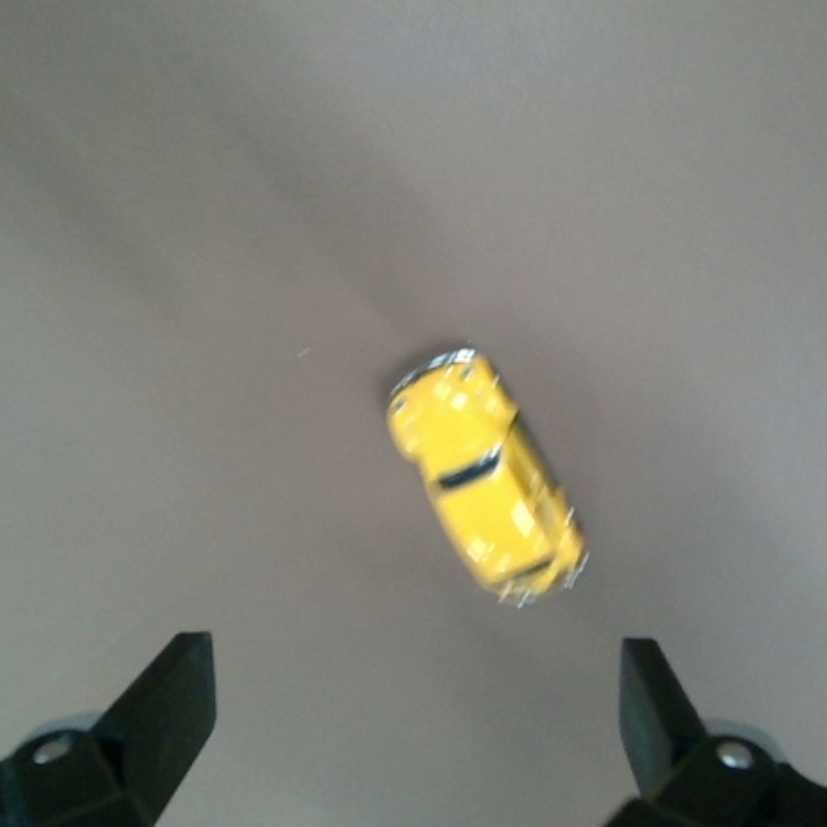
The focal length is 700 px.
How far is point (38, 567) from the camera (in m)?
0.33
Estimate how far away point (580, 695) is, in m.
0.33
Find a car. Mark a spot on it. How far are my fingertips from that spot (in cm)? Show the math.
Where the fingertips would meet: pixel (423, 652), depth ≈ 16.4 cm
Car: pixel (510, 522), depth ≈ 27.3 cm
Ahead = object depth − fingertip depth = 27.3 − 16.4 = 10.9 cm
Right of the fingertips ≈ 2.7 cm
Down from the fingertips ≈ -1.1 cm
Total distance = √(ahead² + right² + down²) = √(10.9² + 2.7² + (-1.1)²) = 11.3 cm
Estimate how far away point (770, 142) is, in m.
0.25
